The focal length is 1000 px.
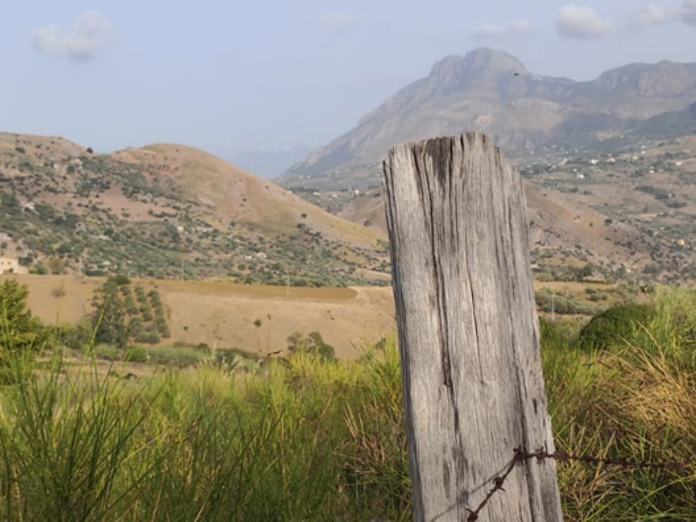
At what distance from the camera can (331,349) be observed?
10.5 m

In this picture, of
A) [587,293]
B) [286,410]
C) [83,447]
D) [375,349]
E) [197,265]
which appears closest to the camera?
[83,447]

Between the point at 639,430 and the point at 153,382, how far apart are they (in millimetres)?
2842

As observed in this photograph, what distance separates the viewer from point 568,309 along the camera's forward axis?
22.3 metres

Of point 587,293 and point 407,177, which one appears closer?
point 407,177

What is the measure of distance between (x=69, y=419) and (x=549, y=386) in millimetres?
3388

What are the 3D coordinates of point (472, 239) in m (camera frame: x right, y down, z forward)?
(0.23, -0.04, 1.85)

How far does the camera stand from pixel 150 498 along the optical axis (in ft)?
10.2

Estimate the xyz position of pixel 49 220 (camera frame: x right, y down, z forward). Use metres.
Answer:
(-22.97, -3.04, 77.70)

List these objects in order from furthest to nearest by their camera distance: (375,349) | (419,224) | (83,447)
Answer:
(375,349), (83,447), (419,224)

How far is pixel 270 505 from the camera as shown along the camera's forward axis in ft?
11.4

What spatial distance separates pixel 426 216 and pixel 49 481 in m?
1.63

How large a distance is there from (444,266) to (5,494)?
1.64 meters

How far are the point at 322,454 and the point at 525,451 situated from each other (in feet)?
9.11

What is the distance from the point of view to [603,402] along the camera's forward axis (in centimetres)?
606

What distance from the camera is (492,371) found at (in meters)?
1.85

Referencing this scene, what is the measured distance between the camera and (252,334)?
3382 cm

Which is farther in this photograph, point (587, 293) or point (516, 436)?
point (587, 293)

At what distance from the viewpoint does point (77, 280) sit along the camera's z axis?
136 feet

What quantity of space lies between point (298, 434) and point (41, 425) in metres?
1.79

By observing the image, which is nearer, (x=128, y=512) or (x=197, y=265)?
(x=128, y=512)

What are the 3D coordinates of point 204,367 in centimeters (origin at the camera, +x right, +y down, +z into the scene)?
(-104, 78, 732)

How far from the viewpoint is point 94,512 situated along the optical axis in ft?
9.52
